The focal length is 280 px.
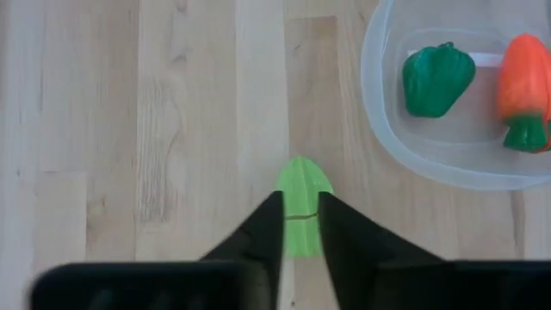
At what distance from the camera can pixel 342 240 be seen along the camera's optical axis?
0.076m

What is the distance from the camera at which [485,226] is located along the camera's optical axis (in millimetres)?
233

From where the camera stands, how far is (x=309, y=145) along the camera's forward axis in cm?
24.8

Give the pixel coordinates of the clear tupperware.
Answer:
[378, 112]

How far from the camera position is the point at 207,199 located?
0.815 feet

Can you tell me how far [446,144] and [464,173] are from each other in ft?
0.096

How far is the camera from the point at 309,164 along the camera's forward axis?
0.725 ft

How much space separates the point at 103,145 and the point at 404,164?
0.897ft

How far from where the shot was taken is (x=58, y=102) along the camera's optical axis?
0.264m

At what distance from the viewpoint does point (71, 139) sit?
0.260 meters

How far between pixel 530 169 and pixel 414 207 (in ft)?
0.339

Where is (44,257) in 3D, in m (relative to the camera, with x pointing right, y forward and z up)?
(-0.213, 0.251, -0.092)

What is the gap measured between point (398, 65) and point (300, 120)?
100mm

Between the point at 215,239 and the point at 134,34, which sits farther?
the point at 134,34

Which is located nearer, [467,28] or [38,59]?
[467,28]

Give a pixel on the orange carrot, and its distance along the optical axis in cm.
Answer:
(525, 82), 20.9 cm

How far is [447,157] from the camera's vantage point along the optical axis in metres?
0.240

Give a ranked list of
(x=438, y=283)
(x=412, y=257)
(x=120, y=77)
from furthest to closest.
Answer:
(x=120, y=77) → (x=412, y=257) → (x=438, y=283)

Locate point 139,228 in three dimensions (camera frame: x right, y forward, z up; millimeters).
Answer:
(-125, 249, -64)
